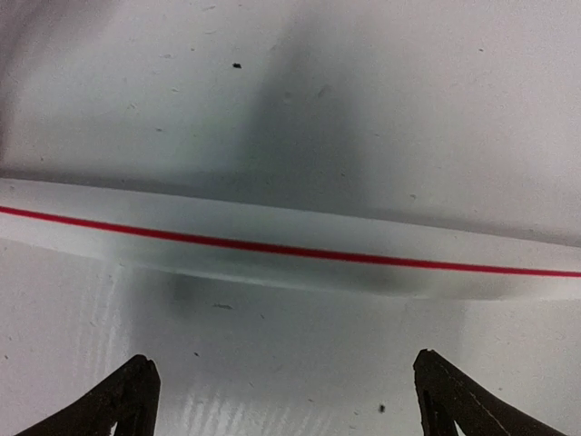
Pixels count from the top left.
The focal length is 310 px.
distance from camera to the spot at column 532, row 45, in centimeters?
The depth is 13.2cm.

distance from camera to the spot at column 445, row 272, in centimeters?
The depth is 12.1cm.

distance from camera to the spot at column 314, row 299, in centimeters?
The depth is 11.8cm.

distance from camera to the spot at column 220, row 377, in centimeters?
The depth is 11.5cm.

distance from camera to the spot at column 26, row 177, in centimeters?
The depth is 11.4cm.

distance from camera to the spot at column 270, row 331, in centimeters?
The depth is 11.7cm.

